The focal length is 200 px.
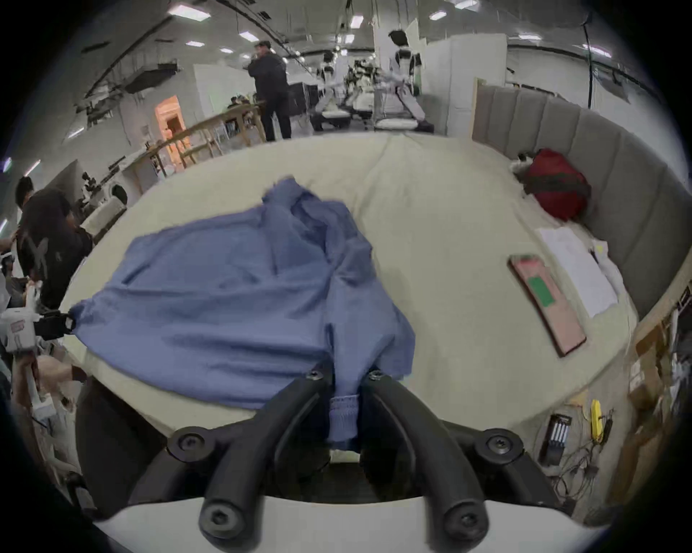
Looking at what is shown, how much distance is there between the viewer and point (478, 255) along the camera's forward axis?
25.7 centimetres

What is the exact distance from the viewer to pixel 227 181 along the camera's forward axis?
53.5 cm

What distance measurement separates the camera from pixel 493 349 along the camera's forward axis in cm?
16.9

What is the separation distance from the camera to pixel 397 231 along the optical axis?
0.974 ft

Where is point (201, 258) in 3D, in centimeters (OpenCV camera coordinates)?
(-22.5, -2.9, 26.7)

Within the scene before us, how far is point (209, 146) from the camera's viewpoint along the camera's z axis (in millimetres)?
2126

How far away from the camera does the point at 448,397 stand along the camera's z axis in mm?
147

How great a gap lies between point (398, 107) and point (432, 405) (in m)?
5.492

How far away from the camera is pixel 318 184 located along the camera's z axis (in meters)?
0.424

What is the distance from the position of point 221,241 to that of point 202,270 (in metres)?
0.065

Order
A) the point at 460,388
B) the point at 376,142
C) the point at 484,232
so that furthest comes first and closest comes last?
1. the point at 376,142
2. the point at 484,232
3. the point at 460,388

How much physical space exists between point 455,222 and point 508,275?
0.419 ft

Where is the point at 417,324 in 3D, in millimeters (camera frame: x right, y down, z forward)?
(73, 49, 198)

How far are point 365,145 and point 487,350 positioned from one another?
738mm

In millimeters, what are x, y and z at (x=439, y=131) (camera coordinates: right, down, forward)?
(1497, -2327, 2498)

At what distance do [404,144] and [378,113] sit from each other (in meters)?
3.823

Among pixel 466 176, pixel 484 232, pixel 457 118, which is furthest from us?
pixel 457 118

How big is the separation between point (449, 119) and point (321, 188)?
319.0 cm

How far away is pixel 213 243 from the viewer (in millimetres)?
290

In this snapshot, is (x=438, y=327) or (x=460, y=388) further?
(x=438, y=327)

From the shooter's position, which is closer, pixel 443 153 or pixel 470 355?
pixel 470 355

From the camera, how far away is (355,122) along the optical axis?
3.507m

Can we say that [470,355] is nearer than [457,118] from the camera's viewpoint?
Yes
